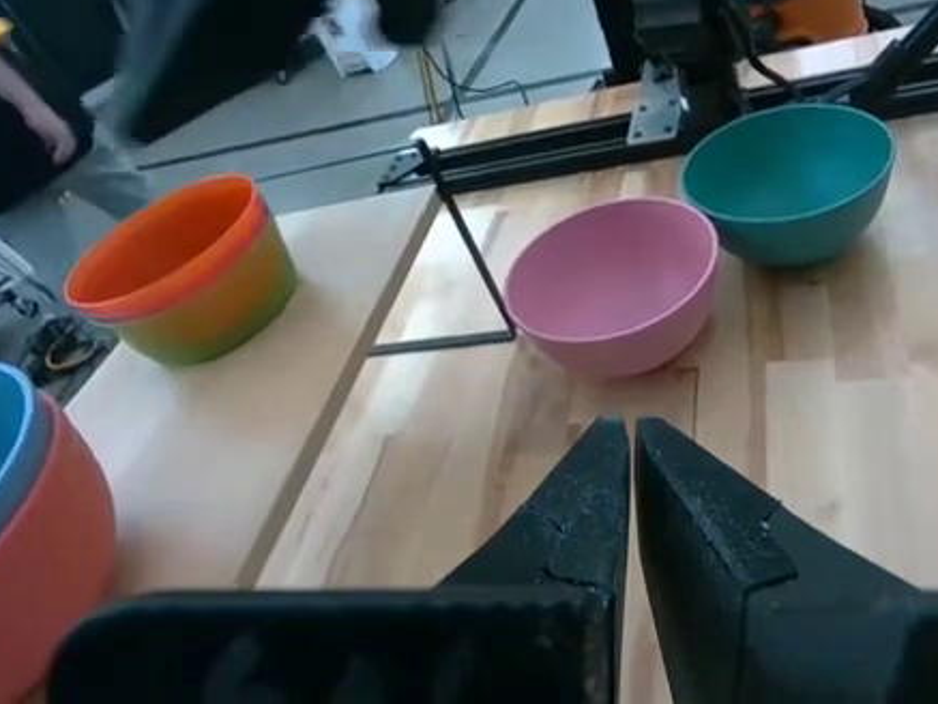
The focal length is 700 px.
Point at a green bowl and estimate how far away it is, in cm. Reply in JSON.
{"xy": [786, 174], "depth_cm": 56.2}
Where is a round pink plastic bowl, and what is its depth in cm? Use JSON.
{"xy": [610, 277], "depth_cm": 53.3}
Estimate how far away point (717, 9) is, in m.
0.58
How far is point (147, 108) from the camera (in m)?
0.26
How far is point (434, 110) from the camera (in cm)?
303.9
